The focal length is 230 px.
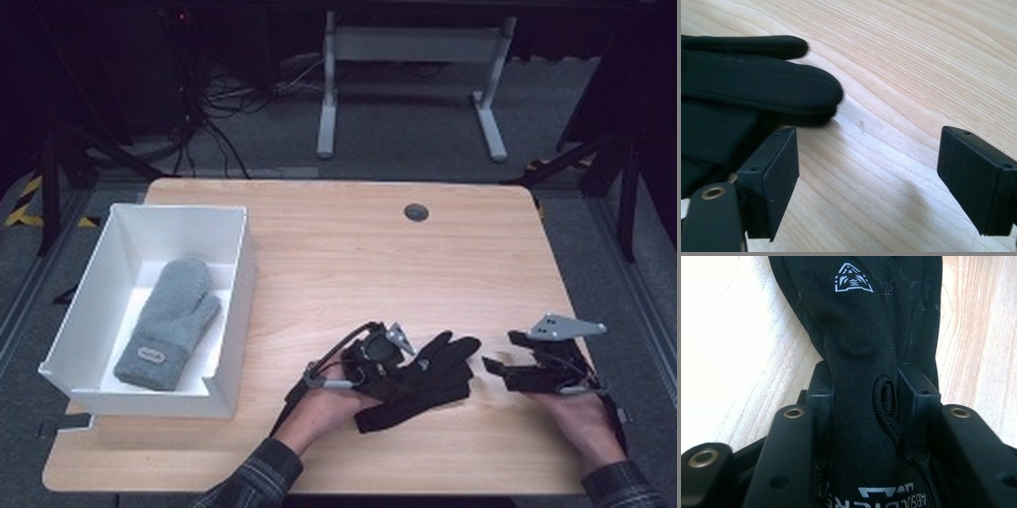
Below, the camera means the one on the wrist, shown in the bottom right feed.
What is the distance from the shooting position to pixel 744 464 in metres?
0.069

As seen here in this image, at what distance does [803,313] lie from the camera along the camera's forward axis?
0.110m

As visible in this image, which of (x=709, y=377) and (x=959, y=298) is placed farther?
(x=959, y=298)

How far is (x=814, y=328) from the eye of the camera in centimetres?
10.0

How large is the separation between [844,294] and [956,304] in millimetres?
93

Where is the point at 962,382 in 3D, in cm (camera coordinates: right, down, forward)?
(6.5, 0.0, 13.2)

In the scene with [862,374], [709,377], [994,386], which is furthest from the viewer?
[994,386]

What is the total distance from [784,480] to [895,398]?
0.051 metres

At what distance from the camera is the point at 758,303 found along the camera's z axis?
12.1 cm

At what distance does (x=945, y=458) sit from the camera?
0.070m

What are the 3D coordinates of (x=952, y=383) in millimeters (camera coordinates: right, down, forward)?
(59, 1, 130)

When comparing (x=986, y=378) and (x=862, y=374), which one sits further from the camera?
(x=986, y=378)

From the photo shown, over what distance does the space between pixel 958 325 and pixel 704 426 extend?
150 mm

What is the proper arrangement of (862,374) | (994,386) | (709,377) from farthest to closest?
(994,386)
(709,377)
(862,374)

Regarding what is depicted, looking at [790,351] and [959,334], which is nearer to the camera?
[790,351]

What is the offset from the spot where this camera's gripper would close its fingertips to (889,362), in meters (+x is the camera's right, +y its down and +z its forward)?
(0.006, -0.010, -0.022)

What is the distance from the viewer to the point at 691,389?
0.103 metres

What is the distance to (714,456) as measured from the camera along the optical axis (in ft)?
0.199

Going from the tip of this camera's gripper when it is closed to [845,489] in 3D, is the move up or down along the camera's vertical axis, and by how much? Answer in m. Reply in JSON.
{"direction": "down", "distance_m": 0.034}

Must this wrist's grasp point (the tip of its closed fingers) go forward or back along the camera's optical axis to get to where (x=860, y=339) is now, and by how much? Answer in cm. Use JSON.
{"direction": "back", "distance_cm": 2.4}

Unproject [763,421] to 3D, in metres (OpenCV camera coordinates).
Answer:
(-0.040, 0.018, 0.106)

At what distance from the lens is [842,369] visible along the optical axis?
0.283 feet

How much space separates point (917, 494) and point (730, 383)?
0.304ft

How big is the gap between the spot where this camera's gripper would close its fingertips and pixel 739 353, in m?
0.066

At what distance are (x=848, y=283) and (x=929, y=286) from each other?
0.053 m

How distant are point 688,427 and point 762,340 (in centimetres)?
5.2

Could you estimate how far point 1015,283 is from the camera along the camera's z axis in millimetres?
163
